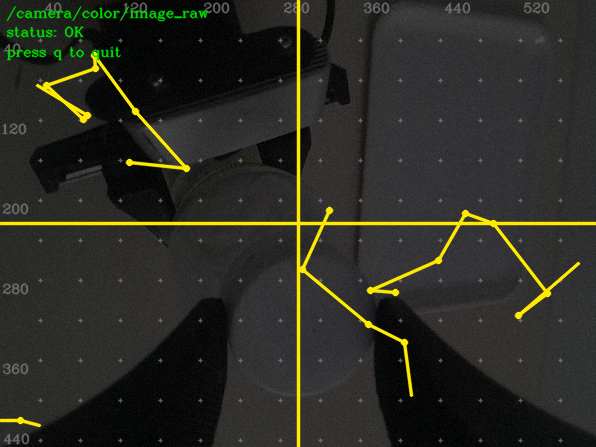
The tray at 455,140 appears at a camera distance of 42 centimeters.
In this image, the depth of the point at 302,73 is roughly 16 centimeters.
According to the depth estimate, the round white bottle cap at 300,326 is 10 centimeters from the camera.
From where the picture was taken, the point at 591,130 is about 46 centimeters away.
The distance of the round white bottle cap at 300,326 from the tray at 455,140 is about 36 centimeters.
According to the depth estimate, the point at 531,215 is 46 centimeters from the camera.
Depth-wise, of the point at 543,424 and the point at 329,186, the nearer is the point at 543,424.
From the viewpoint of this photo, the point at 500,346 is 48 centimeters away.
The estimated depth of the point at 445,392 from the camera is 7 centimeters.
